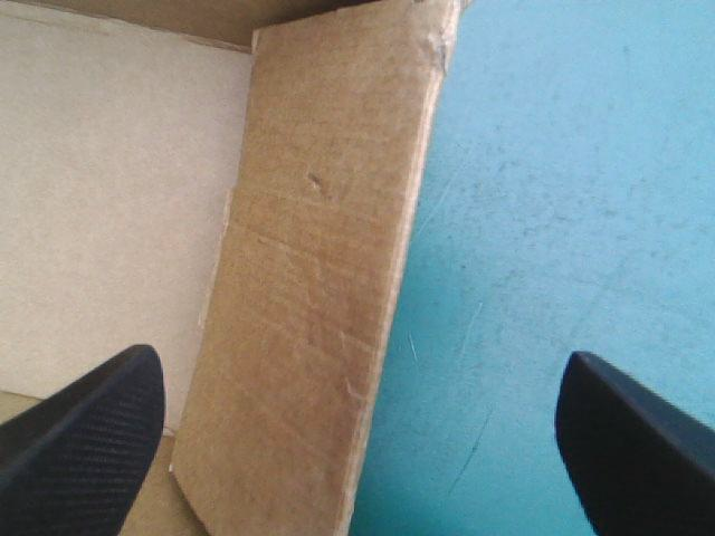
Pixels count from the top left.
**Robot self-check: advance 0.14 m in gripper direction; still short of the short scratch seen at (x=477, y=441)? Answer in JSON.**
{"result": false}

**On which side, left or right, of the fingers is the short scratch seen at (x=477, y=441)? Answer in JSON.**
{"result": "right"}

